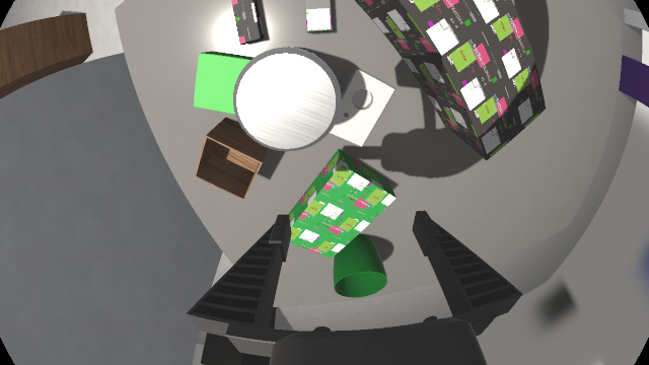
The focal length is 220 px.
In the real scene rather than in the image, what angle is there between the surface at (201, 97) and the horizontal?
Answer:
Approximately 0°.
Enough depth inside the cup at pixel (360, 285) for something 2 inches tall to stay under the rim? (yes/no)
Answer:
Yes.
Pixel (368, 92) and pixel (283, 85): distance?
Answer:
Approximately 5 inches.
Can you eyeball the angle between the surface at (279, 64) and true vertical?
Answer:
Approximately 90°.
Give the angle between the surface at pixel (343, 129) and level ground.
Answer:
Approximately 0°.
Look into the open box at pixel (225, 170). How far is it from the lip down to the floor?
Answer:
Approximately 2 inches.
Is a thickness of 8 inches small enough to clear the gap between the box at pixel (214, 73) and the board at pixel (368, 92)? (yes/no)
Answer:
No.
